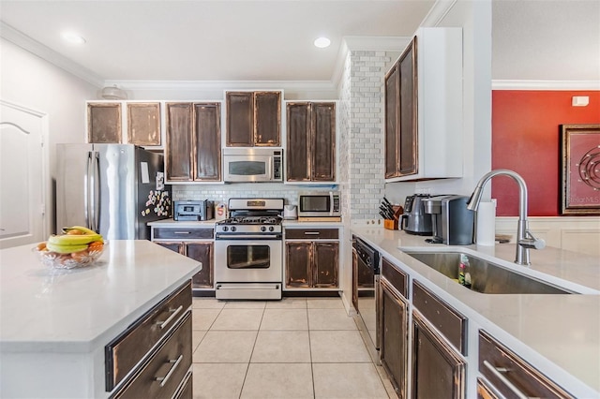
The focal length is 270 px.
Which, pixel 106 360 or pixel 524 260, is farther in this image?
pixel 524 260

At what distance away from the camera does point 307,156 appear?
3600 mm

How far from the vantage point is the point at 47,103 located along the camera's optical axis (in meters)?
3.06

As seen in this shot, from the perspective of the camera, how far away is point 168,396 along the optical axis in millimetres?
1052

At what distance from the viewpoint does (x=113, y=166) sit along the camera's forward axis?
3.07 m

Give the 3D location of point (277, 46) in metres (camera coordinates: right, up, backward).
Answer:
(-0.25, 1.66, -2.96)

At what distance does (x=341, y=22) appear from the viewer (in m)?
2.58

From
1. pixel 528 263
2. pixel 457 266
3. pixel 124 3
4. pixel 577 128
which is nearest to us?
pixel 528 263

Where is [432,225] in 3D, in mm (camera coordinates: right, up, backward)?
(1028, -200, -2113)

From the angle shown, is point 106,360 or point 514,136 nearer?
point 106,360

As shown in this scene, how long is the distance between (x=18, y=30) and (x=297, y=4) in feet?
9.08

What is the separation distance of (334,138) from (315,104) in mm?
504

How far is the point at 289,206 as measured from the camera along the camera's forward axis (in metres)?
3.71

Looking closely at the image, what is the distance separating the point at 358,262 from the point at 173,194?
9.49 feet

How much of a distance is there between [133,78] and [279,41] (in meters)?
2.31

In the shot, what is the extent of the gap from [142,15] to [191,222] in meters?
2.19

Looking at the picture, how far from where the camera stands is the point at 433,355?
115 cm

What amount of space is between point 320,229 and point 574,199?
3407mm

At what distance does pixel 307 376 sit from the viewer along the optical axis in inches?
76.6

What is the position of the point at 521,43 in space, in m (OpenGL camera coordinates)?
(2.36, 1.66, -2.90)

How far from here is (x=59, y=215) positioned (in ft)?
9.94

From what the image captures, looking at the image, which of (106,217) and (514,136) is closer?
(106,217)

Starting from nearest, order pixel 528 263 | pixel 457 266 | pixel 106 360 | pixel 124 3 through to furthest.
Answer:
1. pixel 106 360
2. pixel 528 263
3. pixel 457 266
4. pixel 124 3
